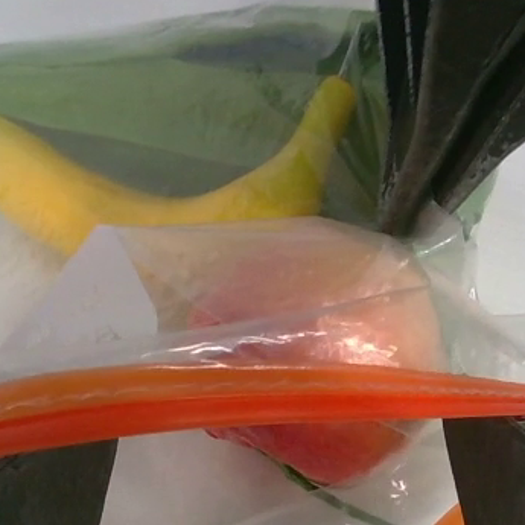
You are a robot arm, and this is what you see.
How far in the gripper's pointing direction does the yellow banana lie beyond the fingertips?
(a) 8.6 centimetres (b) 15.3 centimetres (c) 27.0 centimetres (d) 47.8 centimetres
(a)
What lateral offset separates the yellow banana from the gripper's fingertips?
(a) 8.0 centimetres to the left (b) 8.0 centimetres to the right
(a)
